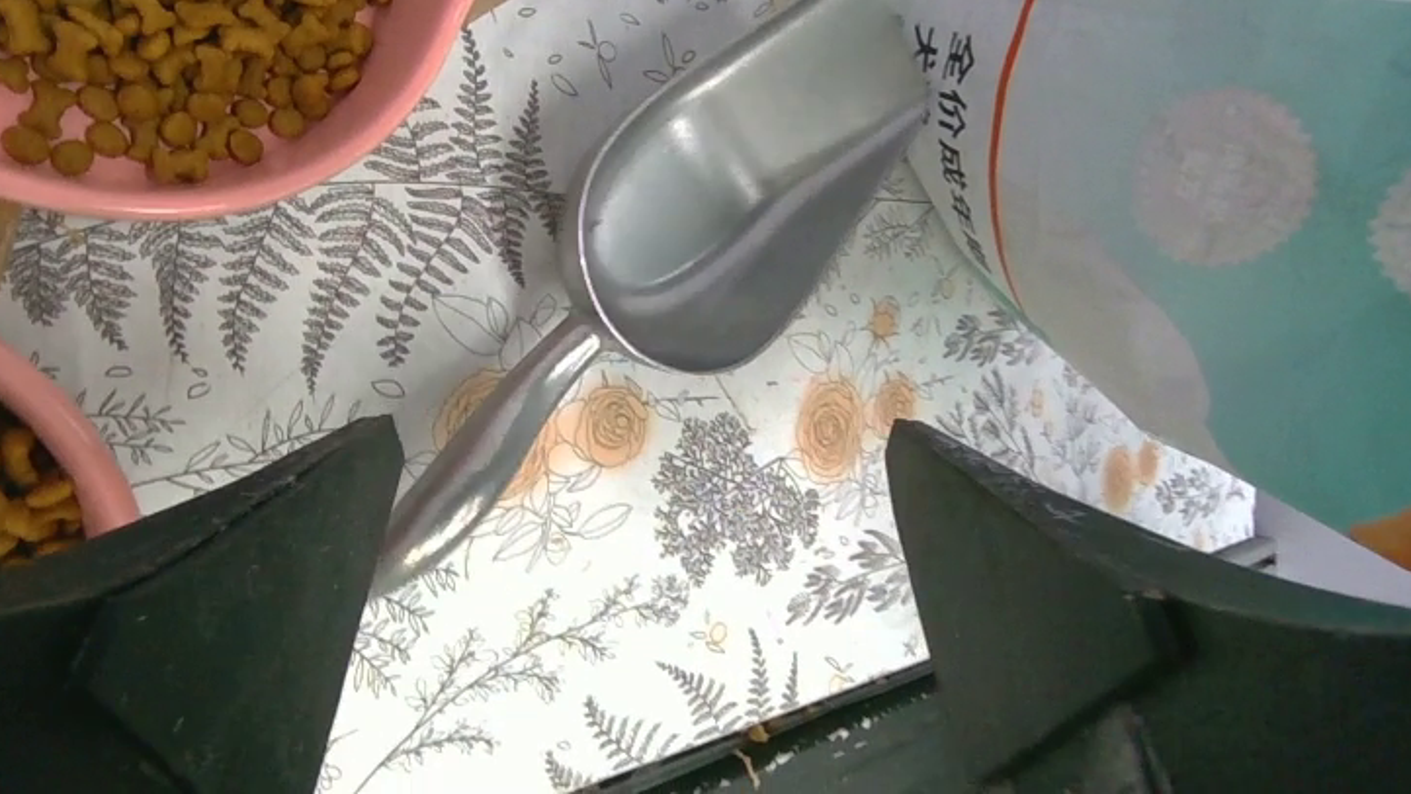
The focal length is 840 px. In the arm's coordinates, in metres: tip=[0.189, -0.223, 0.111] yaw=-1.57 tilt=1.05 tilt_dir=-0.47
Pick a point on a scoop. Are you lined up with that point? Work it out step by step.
Scoop: at (718, 198)
Going straight down, the gripper lands at: (410, 403)
Error right in the image ≈ 0.087 m
Error up in the image ≈ 0.062 m
Image right, in the arm's axes = (cos(yaw), sin(yaw)) = (cos(-1.57), sin(-1.57)) = (0.001, -1.000)
Image up, in the arm's axes = (-sin(yaw), cos(yaw)) = (1.000, 0.001)
Move = error right × image right + error up × image up = 0.087 × (0.001, -1.000) + 0.062 × (1.000, 0.001) = (0.062, -0.087) m
New position = tip + move = (0.189, -0.223) + (0.062, -0.087) = (0.251, -0.310) m
Distance to move = √(0.062² + (-0.087)²) = 0.107 m
Lined up (within 0.02 m)? 0.107 ≥ 0.02, so no
